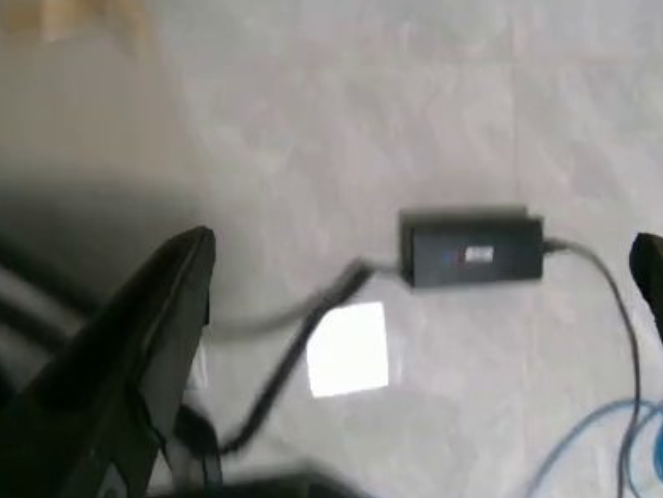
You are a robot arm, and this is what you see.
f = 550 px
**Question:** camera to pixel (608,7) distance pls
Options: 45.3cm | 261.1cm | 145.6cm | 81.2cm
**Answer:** 81.2cm

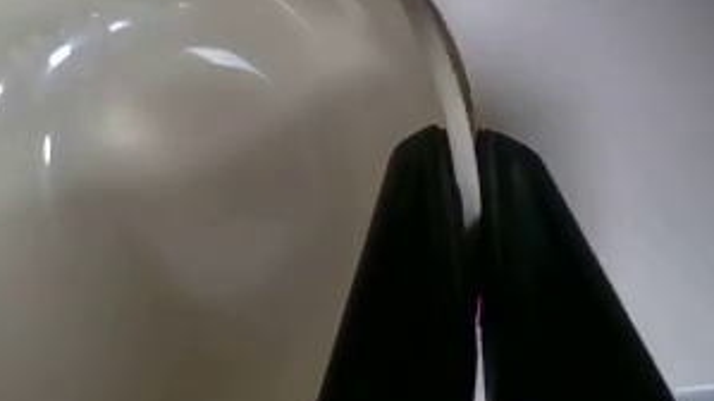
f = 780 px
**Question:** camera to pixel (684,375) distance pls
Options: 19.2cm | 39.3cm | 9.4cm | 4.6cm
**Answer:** 19.2cm

